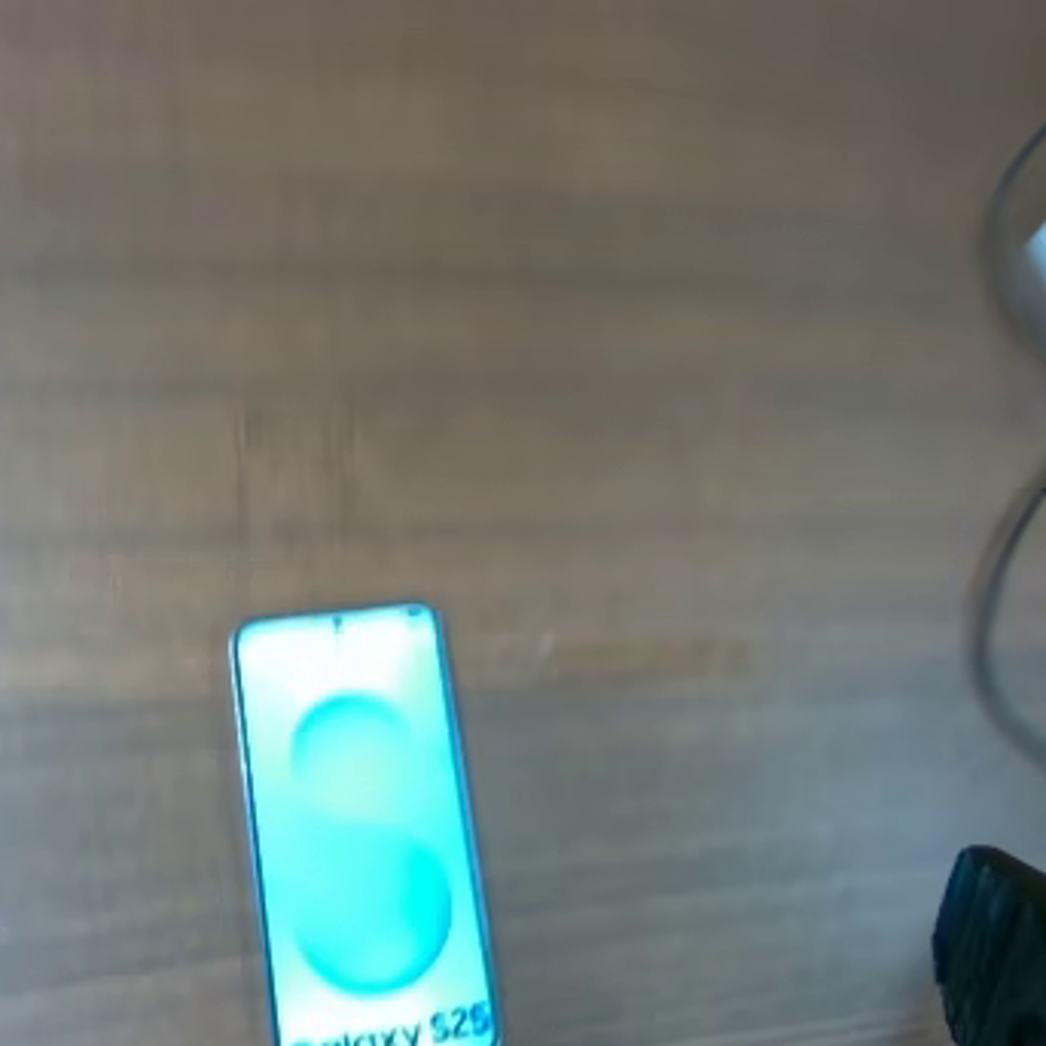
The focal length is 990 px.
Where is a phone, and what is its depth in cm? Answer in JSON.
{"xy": [349, 727], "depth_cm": 32.7}
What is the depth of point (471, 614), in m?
0.350
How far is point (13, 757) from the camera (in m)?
0.301
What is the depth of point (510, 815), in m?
0.336
